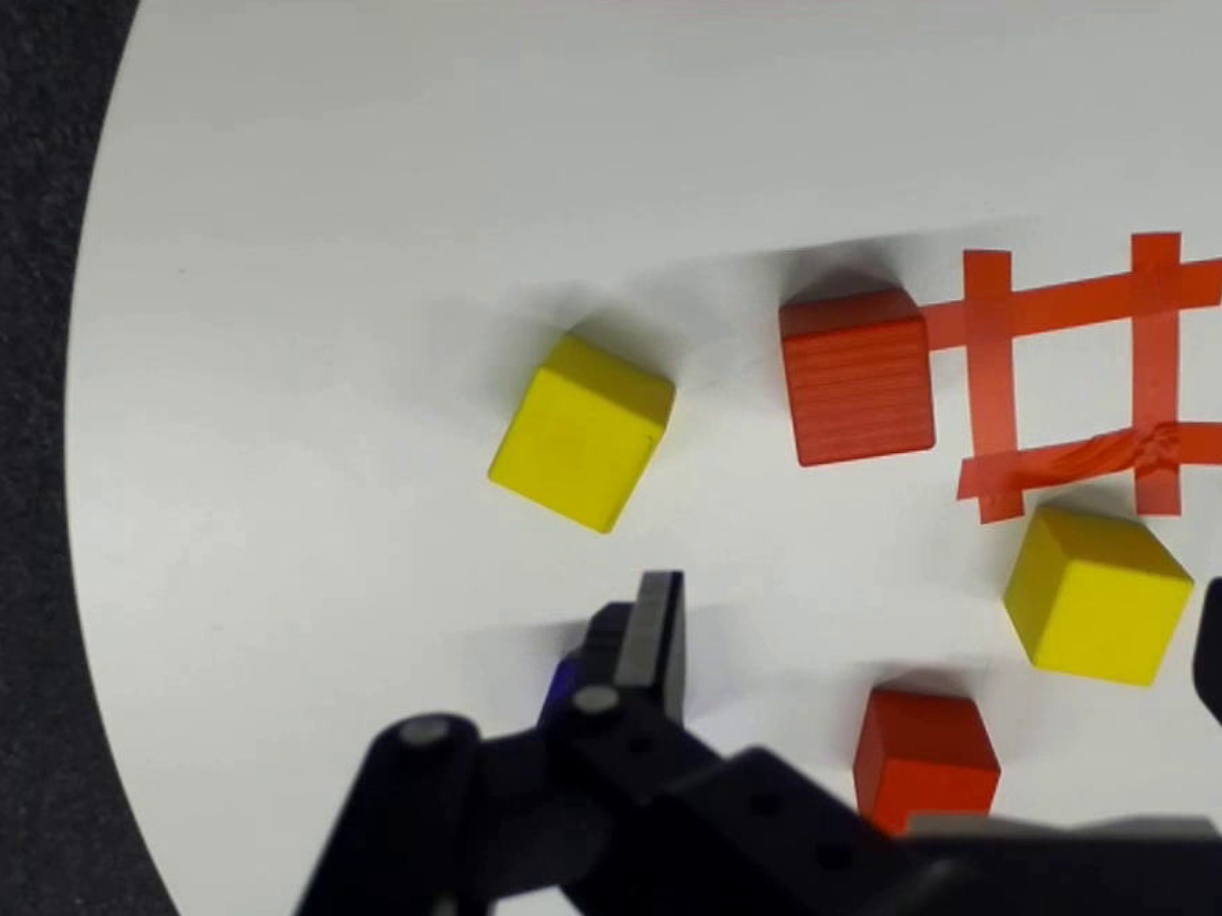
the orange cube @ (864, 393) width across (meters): 0.05
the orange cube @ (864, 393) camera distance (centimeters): 33
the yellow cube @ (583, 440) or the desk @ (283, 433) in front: yellow cube
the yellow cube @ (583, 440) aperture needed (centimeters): 5
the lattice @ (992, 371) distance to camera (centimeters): 38
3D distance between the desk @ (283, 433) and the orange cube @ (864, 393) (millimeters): 240
